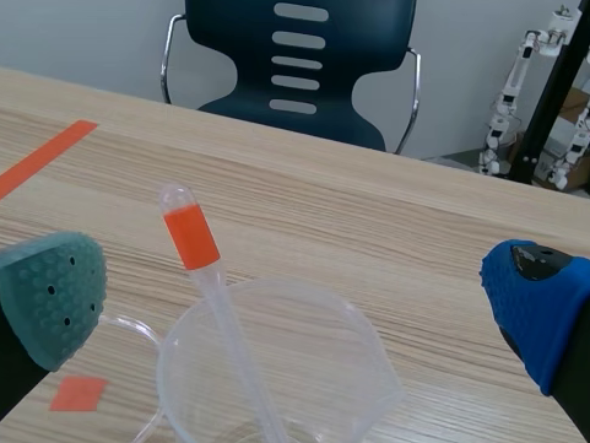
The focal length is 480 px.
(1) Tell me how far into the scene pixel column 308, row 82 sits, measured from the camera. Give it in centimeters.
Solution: Roughly 111.5 cm
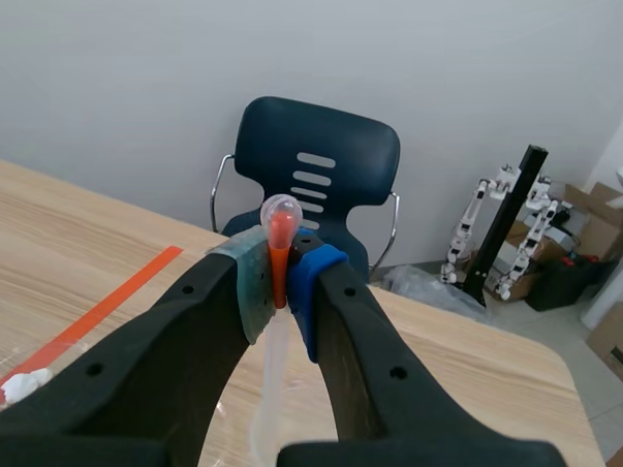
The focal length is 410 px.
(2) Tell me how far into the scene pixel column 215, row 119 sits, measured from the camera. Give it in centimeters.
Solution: Roughly 118.0 cm
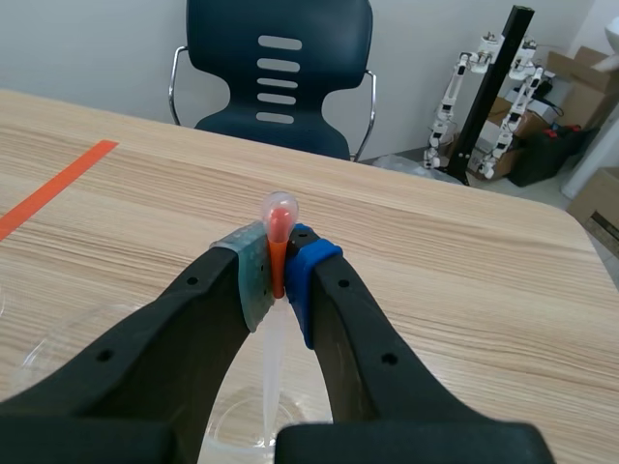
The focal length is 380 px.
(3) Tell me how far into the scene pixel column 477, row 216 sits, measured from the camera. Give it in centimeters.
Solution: Roughly 41.0 cm
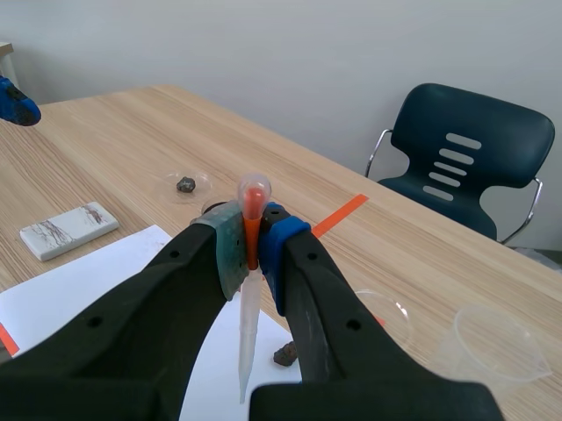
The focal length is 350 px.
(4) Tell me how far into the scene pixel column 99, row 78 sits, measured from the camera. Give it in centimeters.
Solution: Roughly 129.3 cm
